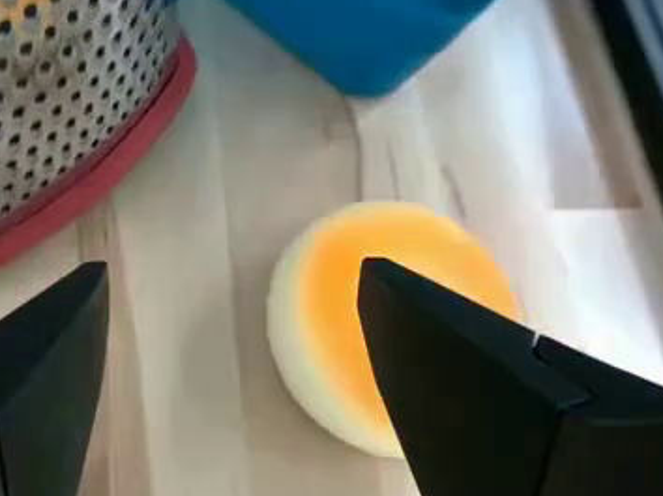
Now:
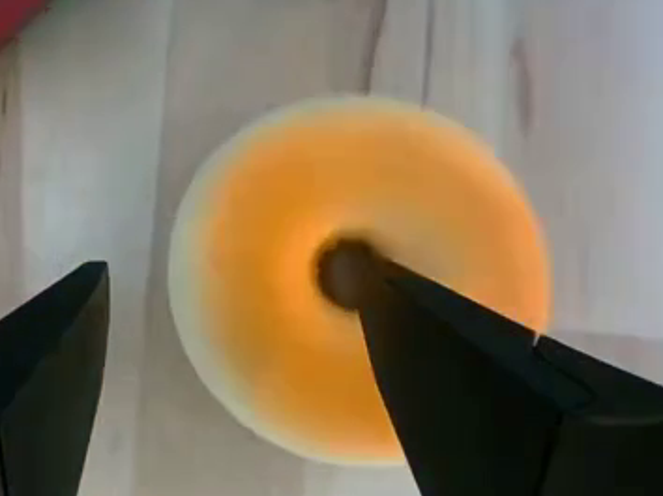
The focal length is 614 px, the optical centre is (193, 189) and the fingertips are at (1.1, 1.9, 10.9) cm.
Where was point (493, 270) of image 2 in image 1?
[482, 293]
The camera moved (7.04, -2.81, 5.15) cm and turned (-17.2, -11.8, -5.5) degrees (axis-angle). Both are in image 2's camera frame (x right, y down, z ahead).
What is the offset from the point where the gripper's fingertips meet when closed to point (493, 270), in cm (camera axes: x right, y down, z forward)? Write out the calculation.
In image 1: (482, 293)
Lens distortion: small
With the camera's turn undone = (482, 293) rotated by (17.2, 11.8, 5.5) degrees = (647, 145)
Disparity in x = 647 - 493 = 154 px
Pixels from centre = 647 - 193 = 454 px
Depth = (focal length · move right - pixels from centre · move ahead) / disparity = (614 · 7.04 - 454 · 5.15) / 154 = (4322.56 - 2338.1) / 154 = 1984.46 / 154 = 12.9 cm
Right of the camera = (x - centre x) · depth / focal length = (493 - 193) · 12.9 / 614 = 6.3 cm
Down from the camera = (y - centre y) · depth / focal length = (270 - 189) · 12.9 / 614 = 1.7 cm
From the fingertips = (right, down, depth) - fingertips = (6.3, 1.7, 12.9) - (1.1, 1.9, 10.9) = (5.2, -0.2, 2.0) cm
Is that point where the fingertips would close? no
